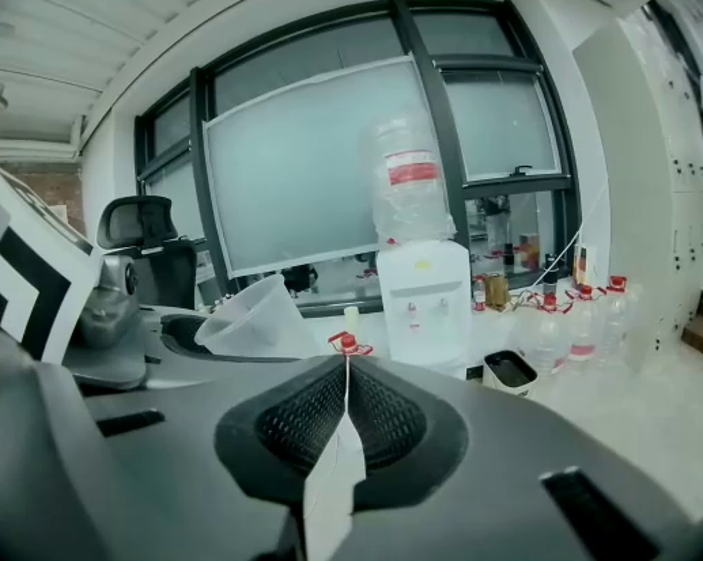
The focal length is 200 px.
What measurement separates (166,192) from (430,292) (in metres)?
2.229

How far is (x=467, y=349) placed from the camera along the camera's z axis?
700 millimetres

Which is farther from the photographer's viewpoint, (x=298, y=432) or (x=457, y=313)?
(x=457, y=313)

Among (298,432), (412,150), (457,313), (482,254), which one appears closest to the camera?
(298,432)

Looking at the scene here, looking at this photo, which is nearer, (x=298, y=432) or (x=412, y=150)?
(x=298, y=432)

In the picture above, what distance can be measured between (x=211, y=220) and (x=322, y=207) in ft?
2.880

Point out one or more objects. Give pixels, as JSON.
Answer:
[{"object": "cup", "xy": [260, 315]}]

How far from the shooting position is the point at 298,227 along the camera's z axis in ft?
4.267

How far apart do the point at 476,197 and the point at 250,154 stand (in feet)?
4.933

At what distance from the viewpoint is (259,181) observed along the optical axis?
124.0 centimetres

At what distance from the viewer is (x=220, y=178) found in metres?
1.276

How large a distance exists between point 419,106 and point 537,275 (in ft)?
4.687

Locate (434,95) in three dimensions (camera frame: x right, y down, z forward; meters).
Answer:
(0.483, -1.055, 0.863)

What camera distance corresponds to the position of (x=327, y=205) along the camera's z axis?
1.227m

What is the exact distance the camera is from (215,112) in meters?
1.183

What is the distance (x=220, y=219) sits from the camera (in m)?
1.378

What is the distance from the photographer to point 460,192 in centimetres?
101.9

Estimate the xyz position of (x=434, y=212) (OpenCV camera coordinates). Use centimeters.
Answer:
(27.9, -22.5, 63.5)
